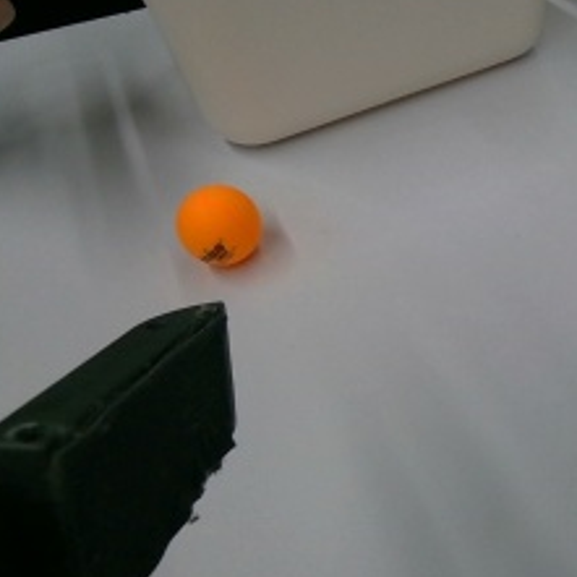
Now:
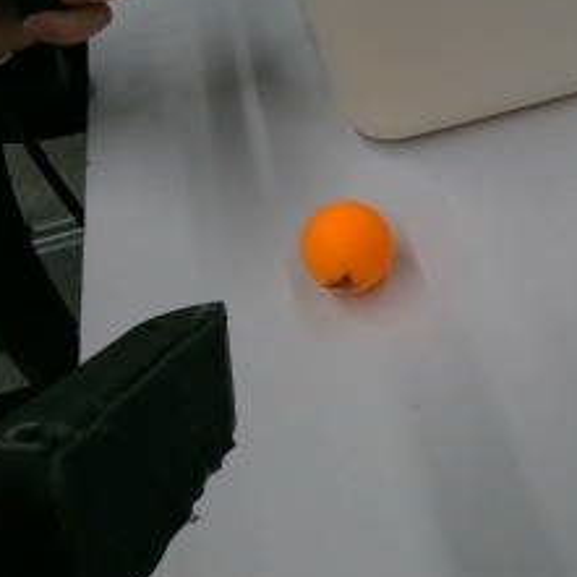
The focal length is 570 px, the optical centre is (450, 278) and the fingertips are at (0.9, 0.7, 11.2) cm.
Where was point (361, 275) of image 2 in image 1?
[233, 243]
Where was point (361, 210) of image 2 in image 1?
[230, 191]
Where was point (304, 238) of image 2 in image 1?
[179, 219]
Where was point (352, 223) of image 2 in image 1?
[221, 200]
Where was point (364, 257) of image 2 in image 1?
[234, 228]
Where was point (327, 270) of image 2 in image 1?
[202, 242]
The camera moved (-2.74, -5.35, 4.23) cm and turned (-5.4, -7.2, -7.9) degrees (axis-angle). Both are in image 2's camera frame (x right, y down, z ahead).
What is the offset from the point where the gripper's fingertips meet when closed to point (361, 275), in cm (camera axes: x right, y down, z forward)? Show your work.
Match in image 1: (233, 243)
Lens distortion: small
With the camera's turn undone = (233, 243) rotated by (5.4, 7.2, 7.9) degrees = (320, 167)
Shift in y = 167 - 275 = -108 px
Pixels from centre = 167 - 278 = -111 px
Depth = (focal length * move down - pixels from centre * move ahead) / shift = (570 * (-5.35) - (-111) * 4.23) / (-108) = (-3049.5 - (-469.53)) / (-108) = -2579.97 / (-108) = 23.9 cm
Right of the camera = (x - centre x) * depth / focal length = (361 - 450) * 23.9 / 570 = -3.7 cm
Down from the camera = (y - centre y) * depth / focal length = (275 - 278) * 23.9 / 570 = -0.1 cm
Offset = (right, down, depth) - fingertips = (-3.7, -0.1, 23.9) - (0.9, 0.7, 11.2) = (-4.6, -0.8, 12.7) cm
Between the fingers? no
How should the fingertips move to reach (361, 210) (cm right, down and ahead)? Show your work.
Match in image 1: (230, 191)
Lens distortion: small
With the camera's turn undone = (230, 191) rotated by (5.4, 7.2, 7.9) degrees = (322, 115)
Shift in y = 115 - 210 = -95 px
Pixels from centre = 115 - 278 = -163 px
Depth = (focal length * move down - pixels from centre * move ahead) / shift = (570 * (-5.35) - (-163) * 4.23) / (-95) = (-3049.5 - (-689.49)) / (-95) = -2360.01 / (-95) = 24.8 cm
Right of the camera = (x - centre x) * depth / focal length = (361 - 450) * 24.8 / 570 = -3.9 cm
Down from the camera = (y - centre y) * depth / focal length = (210 - 278) * 24.8 / 570 = -3.0 cm
Offset = (right, down, depth) - fingertips = (-3.9, -3.0, 24.8) - (0.9, 0.7, 11.2) = (-4.8, -3.7, 13.6) cm
Between the fingers? no
